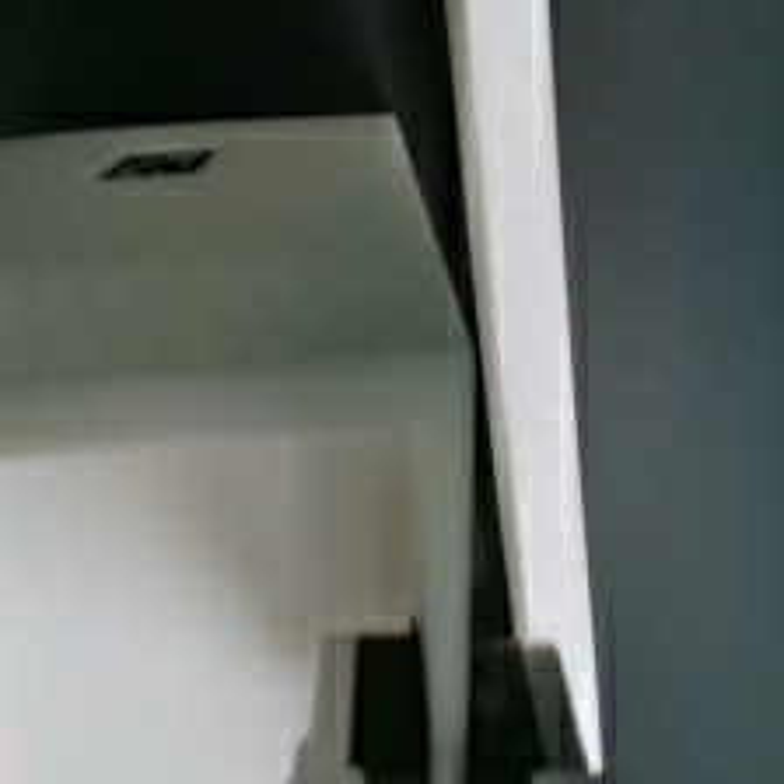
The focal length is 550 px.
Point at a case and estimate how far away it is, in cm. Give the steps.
Location: (519, 351)
Edge pixels: (489, 387), (573, 381)
Size in pixels = sqrt((573 - 489)^2 + (387 - 381)^2) = 84 px
Actual size: about 2.5 cm
Depth = focal length * actual size / size in pixels = 550 * 2.5 / 84 = 16.4 cm
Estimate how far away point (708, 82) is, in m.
0.178
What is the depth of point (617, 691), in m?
0.223
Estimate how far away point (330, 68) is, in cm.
16.6
